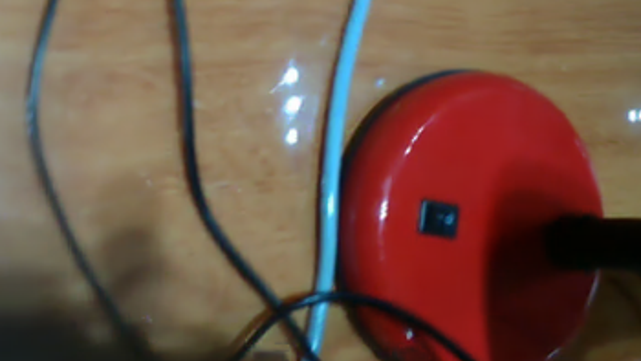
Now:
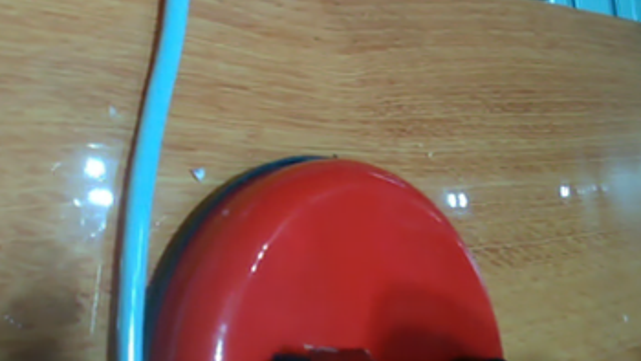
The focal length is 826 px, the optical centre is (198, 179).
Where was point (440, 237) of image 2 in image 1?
[560, 130]
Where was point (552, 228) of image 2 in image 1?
out of view
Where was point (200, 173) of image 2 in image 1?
[380, 81]
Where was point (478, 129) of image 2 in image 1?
[609, 47]
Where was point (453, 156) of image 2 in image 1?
[583, 69]
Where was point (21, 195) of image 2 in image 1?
[267, 95]
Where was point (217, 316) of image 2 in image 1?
[386, 172]
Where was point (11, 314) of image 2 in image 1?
[262, 166]
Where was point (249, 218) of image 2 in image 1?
[411, 113]
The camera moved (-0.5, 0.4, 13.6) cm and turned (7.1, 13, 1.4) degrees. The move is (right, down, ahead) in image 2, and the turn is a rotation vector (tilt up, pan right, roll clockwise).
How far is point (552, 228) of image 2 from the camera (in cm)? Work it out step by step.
Match in image 1: out of view, so can't triangulate
Depth ~ 36.5 cm
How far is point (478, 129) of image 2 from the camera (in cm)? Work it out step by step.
Match in image 1: (609, 47)
Lens distortion: small
Corrected for the turn = (609, 47) rotated by (-7.1, -13, -1.4) degrees = (390, 150)
Shift in x = 390 - 478 = -88 px
Pixels from centre = 390 - 198 = 192 px
Depth = (focal length * move right - pixels from centre * move ahead) / shift = (826 * (-0.5) - 192 * 13.6) / (-88) = (-413 - 2611.2) / (-88) = -3024.2 / (-88) = 34.4 cm
